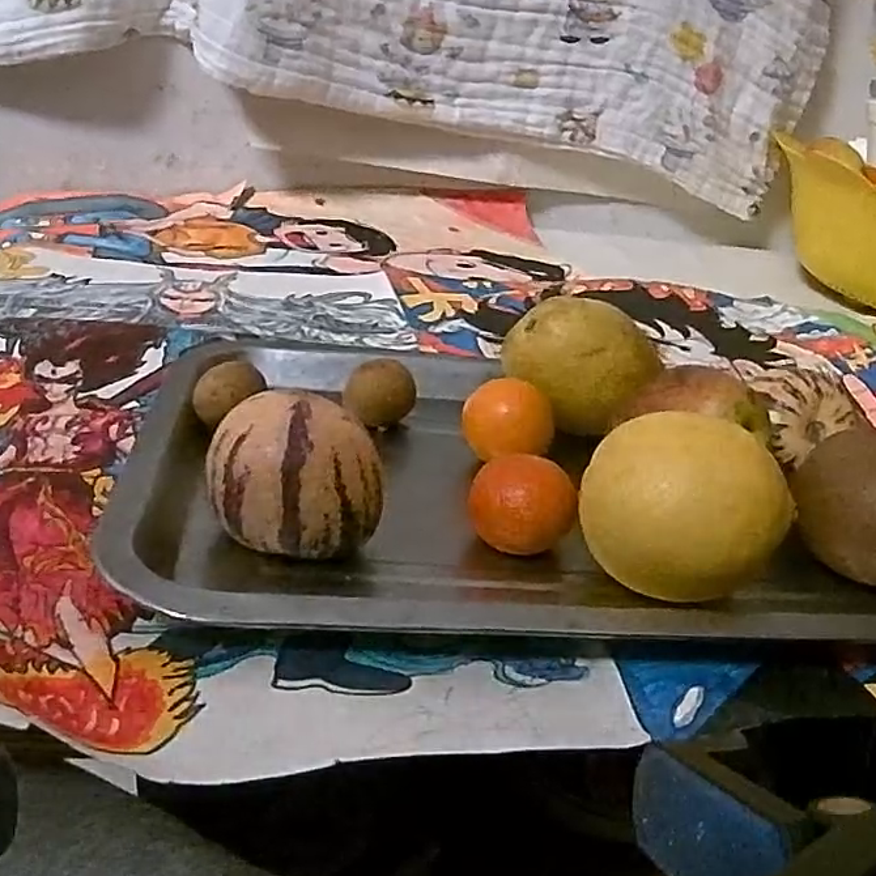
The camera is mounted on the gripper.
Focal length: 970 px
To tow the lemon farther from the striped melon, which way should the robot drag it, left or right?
Right
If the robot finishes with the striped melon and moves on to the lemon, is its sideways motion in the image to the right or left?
Right
